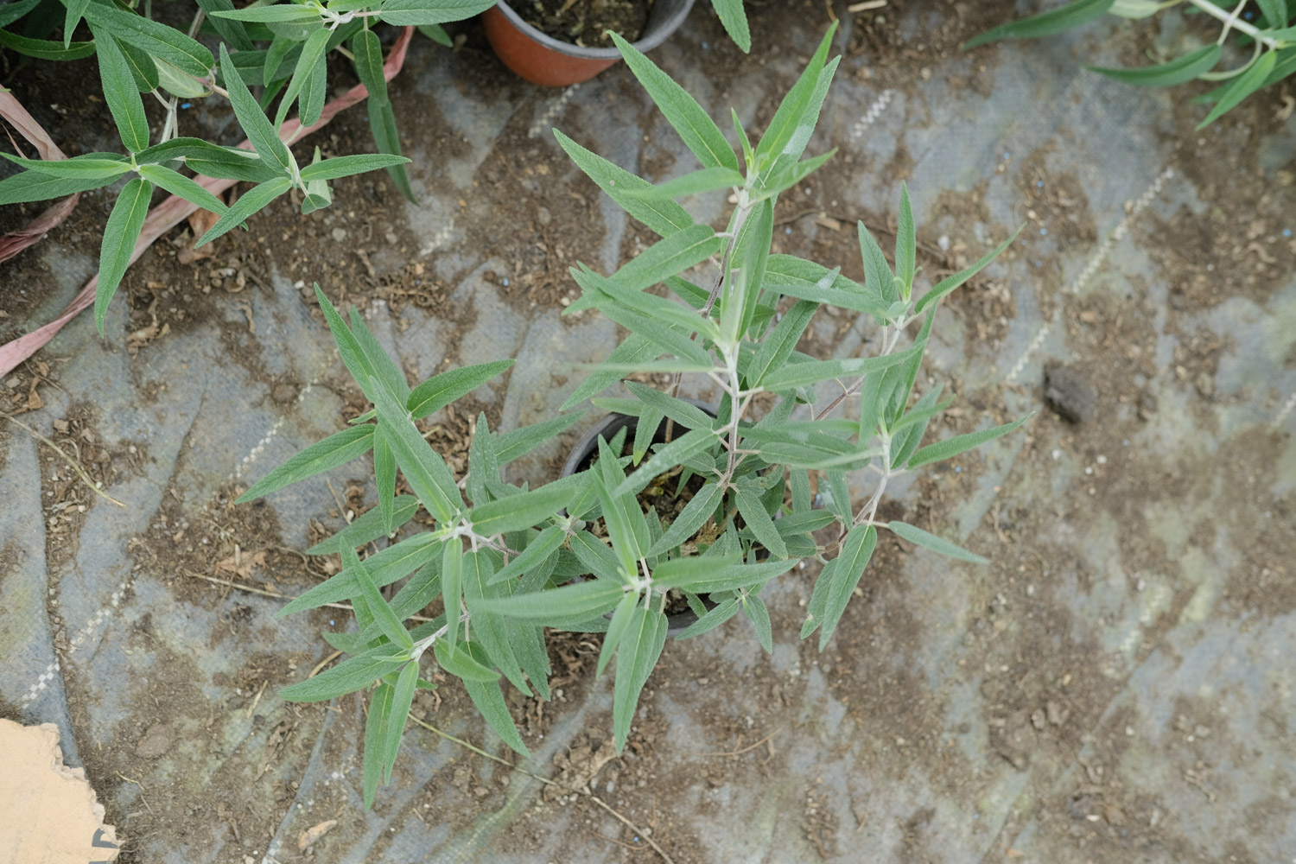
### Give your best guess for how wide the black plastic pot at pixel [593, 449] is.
~15.9 cm

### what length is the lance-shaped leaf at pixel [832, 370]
~8.0 cm

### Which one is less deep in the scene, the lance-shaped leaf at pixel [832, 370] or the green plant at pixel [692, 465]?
The lance-shaped leaf

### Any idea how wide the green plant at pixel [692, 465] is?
~46.1 cm

